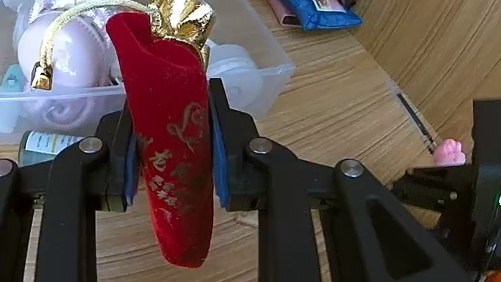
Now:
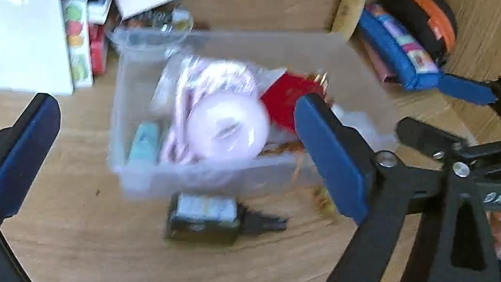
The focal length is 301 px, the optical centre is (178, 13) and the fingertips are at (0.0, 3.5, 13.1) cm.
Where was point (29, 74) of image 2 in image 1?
out of view
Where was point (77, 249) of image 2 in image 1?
out of view
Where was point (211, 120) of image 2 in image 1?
[33, 46]
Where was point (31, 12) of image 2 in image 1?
out of view
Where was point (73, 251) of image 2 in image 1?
out of view
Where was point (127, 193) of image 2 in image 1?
out of view
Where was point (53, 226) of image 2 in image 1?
out of view
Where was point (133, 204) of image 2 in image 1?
[0, 146]
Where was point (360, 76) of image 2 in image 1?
[246, 14]
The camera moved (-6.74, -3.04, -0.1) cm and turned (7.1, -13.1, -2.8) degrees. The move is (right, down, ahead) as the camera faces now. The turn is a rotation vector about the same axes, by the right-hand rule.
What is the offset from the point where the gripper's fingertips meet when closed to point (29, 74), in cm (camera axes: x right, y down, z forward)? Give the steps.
Same point in image 1: out of view, so can't triangulate
Depth ≈ 29.9 cm
Right of the camera ≈ -16.5 cm
Down from the camera ≈ 6.7 cm
Offset = (right, down, depth) - fingertips = (-16.5, 6.7, 29.9) - (0.0, 3.5, 13.1) = (-16.5, 3.2, 16.8) cm
Between the fingers? no
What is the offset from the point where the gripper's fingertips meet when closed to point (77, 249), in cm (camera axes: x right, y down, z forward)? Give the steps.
Same point in image 1: out of view, so can't triangulate
Depth ≈ 17.0 cm
Right of the camera ≈ -7.8 cm
Down from the camera ≈ 18.3 cm
Offset = (right, down, depth) - fingertips = (-7.8, 18.3, 17.0) - (0.0, 3.5, 13.1) = (-7.8, 14.8, 3.9) cm
Between the fingers? no
